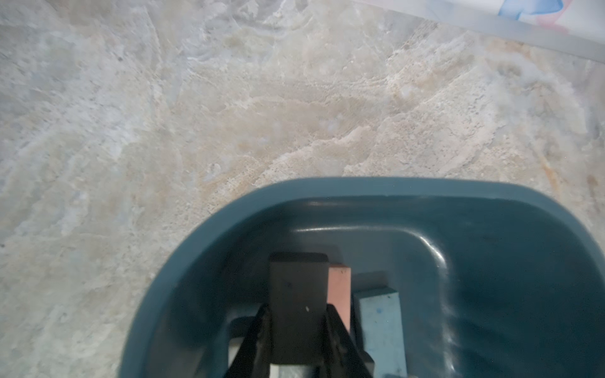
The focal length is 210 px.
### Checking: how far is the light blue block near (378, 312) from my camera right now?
116 mm

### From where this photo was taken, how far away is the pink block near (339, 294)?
112 mm

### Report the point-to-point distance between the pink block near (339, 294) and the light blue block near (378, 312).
25 mm

